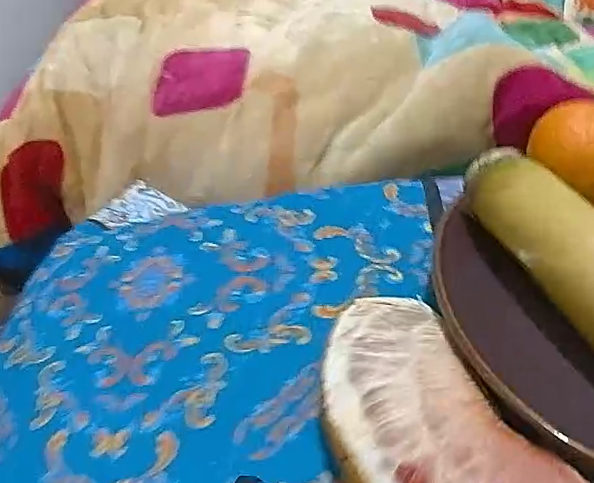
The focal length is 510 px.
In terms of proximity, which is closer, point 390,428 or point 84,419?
point 390,428

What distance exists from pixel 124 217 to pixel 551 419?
0.314 meters

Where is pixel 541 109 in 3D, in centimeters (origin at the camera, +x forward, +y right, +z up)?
(36.5, 18.3, 11.2)

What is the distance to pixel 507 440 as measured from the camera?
0.121 meters

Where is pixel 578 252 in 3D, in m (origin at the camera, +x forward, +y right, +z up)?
(0.153, 0.092, -0.001)

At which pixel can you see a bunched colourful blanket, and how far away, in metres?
[354,53], 0.462 metres

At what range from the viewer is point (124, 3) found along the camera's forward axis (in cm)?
56.8

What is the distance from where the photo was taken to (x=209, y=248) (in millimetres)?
233

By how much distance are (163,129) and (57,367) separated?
30.4cm

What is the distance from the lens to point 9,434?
173 millimetres

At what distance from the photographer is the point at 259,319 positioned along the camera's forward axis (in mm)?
200

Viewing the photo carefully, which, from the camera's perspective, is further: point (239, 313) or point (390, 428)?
point (239, 313)

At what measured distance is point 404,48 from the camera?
1.555ft

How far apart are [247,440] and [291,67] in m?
0.373

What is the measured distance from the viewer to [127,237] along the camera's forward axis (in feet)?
0.828

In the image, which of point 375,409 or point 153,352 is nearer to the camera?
point 375,409

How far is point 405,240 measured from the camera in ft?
0.735

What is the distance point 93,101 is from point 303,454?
480mm
